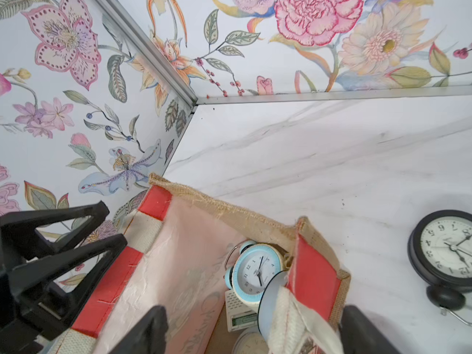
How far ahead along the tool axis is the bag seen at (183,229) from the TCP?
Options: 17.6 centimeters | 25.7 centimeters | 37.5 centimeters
17.6 centimeters
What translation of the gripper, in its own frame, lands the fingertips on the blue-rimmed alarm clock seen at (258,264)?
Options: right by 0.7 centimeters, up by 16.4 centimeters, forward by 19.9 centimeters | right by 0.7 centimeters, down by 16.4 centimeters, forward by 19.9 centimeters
right by 0.7 centimeters, down by 16.4 centimeters, forward by 19.9 centimeters
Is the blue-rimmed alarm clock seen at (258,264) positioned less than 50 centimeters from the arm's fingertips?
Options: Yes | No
Yes
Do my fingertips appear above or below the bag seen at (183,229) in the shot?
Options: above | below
below
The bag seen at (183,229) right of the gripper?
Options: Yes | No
No
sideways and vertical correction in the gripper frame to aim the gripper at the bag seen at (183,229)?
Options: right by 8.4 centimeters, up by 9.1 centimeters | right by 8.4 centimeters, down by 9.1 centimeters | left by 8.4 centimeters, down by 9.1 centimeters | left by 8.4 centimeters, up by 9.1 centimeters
left by 8.4 centimeters, down by 9.1 centimeters
